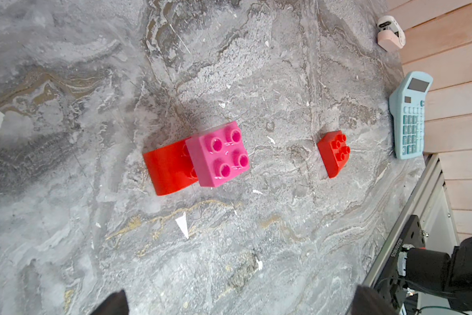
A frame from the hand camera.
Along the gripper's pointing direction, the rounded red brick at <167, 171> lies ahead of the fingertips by 0.100 m.
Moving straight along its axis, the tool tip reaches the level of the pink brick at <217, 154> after 0.088 m.
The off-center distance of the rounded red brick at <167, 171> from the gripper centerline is 0.052 m left.
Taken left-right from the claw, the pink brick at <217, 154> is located 0.015 m left.
